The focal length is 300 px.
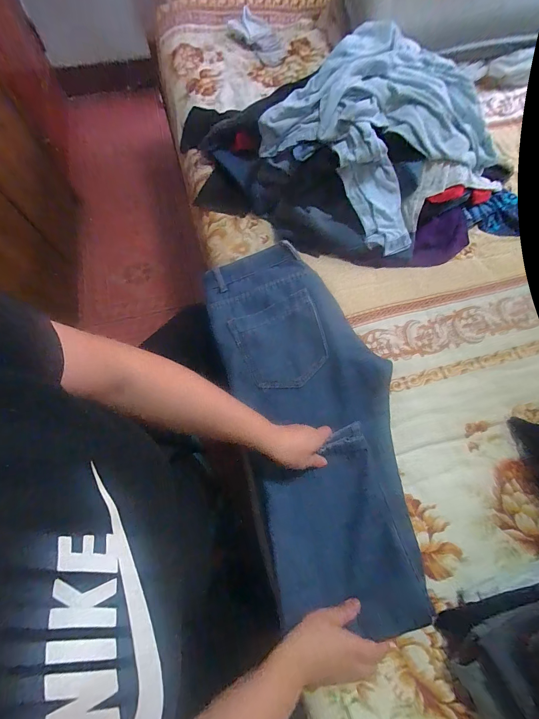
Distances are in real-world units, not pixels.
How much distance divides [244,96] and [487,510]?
1.110 metres

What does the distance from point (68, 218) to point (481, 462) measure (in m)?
1.511

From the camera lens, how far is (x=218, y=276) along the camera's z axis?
22.83 inches

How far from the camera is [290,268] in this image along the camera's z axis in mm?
579

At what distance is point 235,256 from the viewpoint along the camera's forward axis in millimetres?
630

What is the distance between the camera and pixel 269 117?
55.6cm

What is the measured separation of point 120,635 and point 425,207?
774 millimetres

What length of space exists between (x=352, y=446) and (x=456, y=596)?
0.773 feet

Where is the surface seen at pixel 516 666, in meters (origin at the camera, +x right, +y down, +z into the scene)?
(0.266, 0.331, 0.322)

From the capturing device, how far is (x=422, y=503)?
45.8cm

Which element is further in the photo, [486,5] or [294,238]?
[486,5]

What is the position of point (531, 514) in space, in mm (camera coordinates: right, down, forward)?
(405, 240, 462)

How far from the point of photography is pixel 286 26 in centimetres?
97.9

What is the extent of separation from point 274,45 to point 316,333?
98.6 cm

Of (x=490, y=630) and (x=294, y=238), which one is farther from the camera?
(x=294, y=238)

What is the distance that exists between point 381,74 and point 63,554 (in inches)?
31.38

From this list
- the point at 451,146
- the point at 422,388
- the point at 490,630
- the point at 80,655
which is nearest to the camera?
the point at 80,655

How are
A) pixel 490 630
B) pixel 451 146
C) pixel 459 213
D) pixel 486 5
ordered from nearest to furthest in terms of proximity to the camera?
1. pixel 490 630
2. pixel 451 146
3. pixel 459 213
4. pixel 486 5

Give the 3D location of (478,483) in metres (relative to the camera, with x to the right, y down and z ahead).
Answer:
(0.333, 0.197, 0.476)

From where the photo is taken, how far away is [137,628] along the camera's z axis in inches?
7.04

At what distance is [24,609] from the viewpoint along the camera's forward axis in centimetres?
14.5

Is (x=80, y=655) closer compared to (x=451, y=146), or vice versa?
(x=80, y=655)

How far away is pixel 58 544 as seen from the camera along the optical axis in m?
0.158
